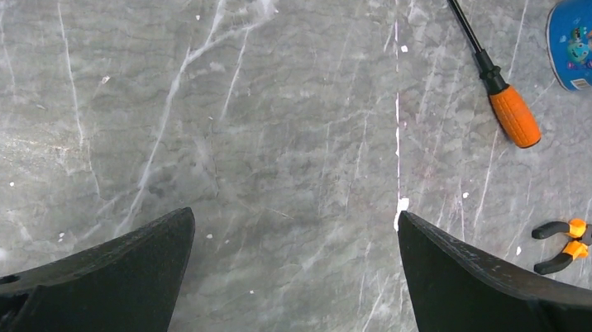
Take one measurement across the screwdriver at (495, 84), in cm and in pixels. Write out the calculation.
Real span ≈ 15.6 cm
Edge pixels: (448, 3), (531, 145)
Span in the image = √((531 - 448)² + (145 - 3)²) = 164 px
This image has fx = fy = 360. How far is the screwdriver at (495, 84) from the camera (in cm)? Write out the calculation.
Distance = focal length · real span / span in the image = 360 · 15.6 / 164 = 34.2 cm
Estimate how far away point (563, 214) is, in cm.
42.2
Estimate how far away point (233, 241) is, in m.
0.213
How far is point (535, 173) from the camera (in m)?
0.389
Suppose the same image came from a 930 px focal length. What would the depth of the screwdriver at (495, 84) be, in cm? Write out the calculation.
Distance = focal length · real span / span in the image = 930 · 15.6 / 164 = 88.5 cm
